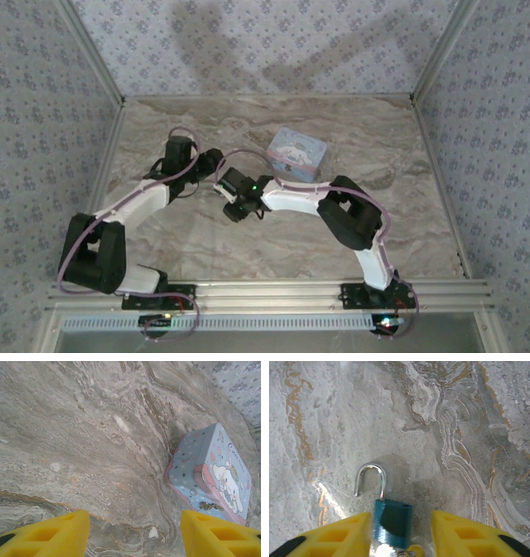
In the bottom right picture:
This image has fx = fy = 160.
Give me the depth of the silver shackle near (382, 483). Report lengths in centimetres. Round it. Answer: Somewhere near 11 cm.
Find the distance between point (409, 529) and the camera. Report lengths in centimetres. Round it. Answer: Somewhere near 10 cm.
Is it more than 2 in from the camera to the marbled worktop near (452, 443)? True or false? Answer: true
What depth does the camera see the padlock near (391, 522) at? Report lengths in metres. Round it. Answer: It's about 0.09 m away.
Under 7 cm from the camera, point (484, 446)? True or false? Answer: false
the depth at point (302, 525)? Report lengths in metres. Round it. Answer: 0.11 m or so.
